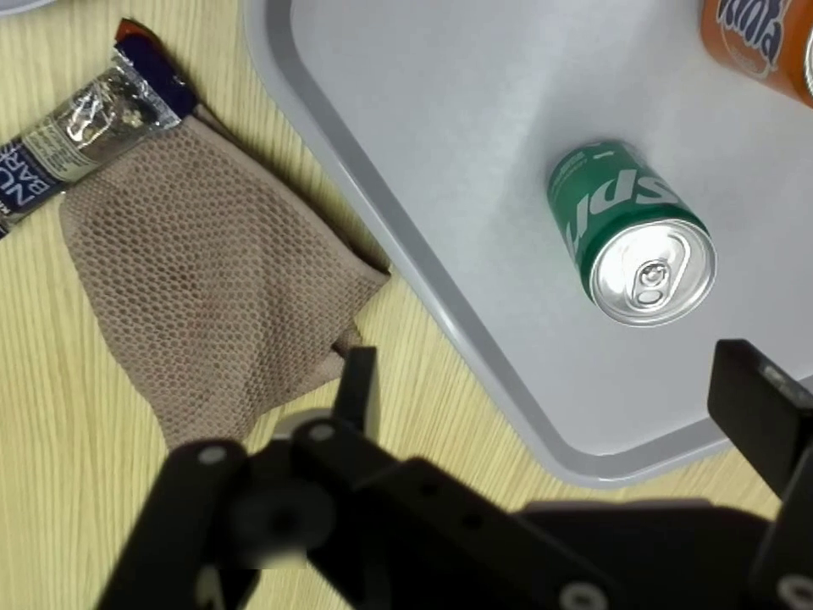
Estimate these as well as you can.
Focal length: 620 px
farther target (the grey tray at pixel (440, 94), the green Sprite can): the grey tray
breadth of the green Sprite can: 51 mm
